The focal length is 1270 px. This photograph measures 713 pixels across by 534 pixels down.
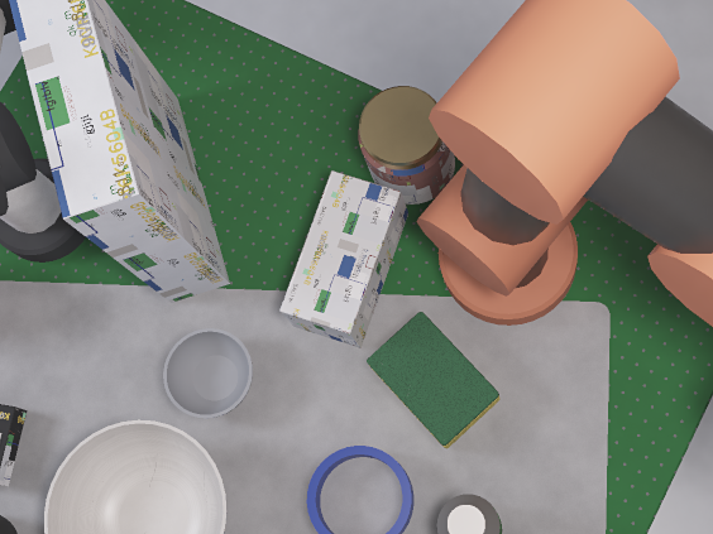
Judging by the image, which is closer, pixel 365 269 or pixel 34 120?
pixel 365 269

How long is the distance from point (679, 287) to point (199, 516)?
528 millimetres

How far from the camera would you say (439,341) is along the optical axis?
111.9cm

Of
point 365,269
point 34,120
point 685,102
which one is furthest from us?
point 685,102

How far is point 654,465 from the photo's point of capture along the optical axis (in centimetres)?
109.7

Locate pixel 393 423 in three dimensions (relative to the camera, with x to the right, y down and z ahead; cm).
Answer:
(3.3, 14.0, 113.8)

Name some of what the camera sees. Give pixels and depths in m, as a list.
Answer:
- bowl (137, 496): 1.150 m

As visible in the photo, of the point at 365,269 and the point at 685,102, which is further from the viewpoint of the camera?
the point at 685,102

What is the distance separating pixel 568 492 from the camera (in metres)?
1.101

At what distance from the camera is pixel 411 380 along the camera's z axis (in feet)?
3.654

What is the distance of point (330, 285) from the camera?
110.4 cm

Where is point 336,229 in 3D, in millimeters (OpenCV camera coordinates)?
(-17, -33, 1116)

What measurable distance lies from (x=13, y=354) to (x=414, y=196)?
40.4 centimetres

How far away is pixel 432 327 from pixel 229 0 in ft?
3.221

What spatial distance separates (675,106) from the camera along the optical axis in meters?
0.713

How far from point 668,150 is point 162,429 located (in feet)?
1.910

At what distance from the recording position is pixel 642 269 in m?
1.140

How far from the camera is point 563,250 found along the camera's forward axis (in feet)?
3.671
